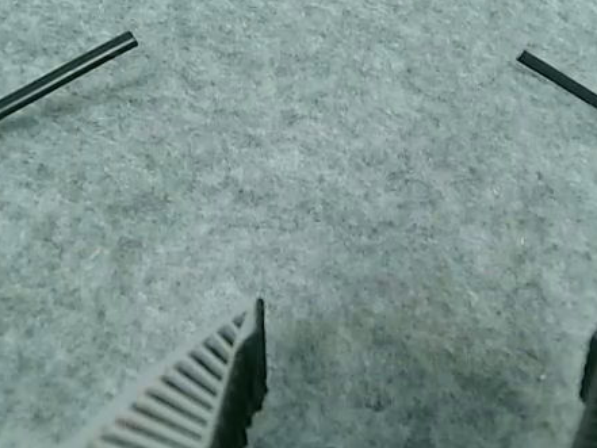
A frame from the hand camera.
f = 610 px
Between the point at (368, 207) and the point at (164, 441), which is further from where the shot was taken?
point at (368, 207)

Where along the depth axis is the point at (50, 340), counting from the camera? [mm] Digits only.
143

Find the depth of the point at (289, 23). [mm] Digits only.
199

Tell me the distance from the viewpoint to the point at (586, 326). [mm] Digits only.
182

Tell me how far into the scene the point at (351, 210) sits, measured from the camera. [mm] Digits only.
176

Depth reading at the point at (165, 194)? [mm] Digits only.
164

Any idea how far the point at (289, 23) is from the point at (165, 194)? [mm] Digits only.
74

